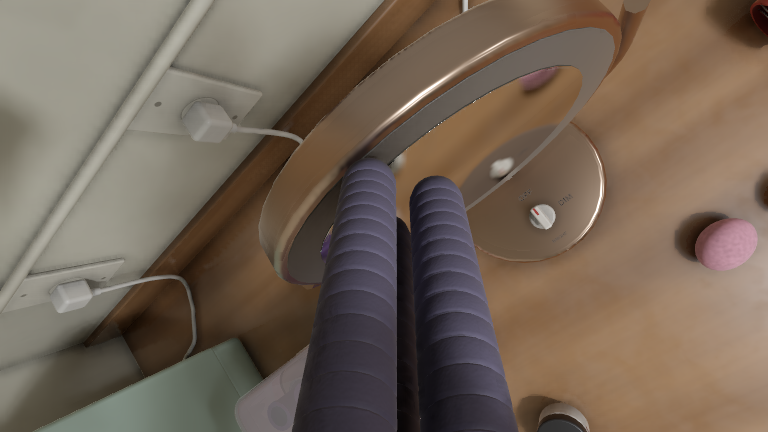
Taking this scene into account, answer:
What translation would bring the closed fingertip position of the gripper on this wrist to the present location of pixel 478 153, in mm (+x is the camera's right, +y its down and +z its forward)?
(39, -22, 51)

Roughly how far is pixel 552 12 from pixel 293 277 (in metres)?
0.15

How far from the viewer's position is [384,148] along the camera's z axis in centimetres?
13.2

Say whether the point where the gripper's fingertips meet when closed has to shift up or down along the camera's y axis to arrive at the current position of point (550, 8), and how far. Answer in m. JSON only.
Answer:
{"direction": "up", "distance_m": 0.058}

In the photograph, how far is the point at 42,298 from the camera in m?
0.49

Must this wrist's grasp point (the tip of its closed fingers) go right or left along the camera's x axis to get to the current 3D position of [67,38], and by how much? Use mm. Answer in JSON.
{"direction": "left", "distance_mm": 204}

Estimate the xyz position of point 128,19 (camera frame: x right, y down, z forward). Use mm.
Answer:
(-169, -130, 275)

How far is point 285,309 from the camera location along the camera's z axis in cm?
58.2

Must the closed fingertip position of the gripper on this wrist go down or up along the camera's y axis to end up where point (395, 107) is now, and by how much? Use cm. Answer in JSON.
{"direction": "up", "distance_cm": 2.5}

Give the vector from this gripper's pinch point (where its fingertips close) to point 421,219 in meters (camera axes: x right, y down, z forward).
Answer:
(0.006, 0.008, -0.027)

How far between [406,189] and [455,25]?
7.1cm

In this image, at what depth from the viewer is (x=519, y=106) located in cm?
16.8

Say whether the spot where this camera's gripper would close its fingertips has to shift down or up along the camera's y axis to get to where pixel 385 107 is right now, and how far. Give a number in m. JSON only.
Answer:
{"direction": "up", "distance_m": 0.025}

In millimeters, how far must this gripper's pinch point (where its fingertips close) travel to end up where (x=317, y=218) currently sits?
31

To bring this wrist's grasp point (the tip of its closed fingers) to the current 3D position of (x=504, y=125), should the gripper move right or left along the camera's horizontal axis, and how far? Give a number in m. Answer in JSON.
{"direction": "right", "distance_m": 0.047}

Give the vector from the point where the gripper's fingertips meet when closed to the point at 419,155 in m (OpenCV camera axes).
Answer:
(0.009, -0.015, 0.011)

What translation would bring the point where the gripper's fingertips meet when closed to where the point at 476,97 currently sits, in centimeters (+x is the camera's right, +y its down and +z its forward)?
(2.6, -3.3, -0.2)

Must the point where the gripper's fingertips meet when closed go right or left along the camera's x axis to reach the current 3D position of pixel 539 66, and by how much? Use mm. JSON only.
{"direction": "right", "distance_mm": 51}

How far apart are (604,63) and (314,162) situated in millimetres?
142

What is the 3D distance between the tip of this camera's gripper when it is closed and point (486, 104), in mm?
46
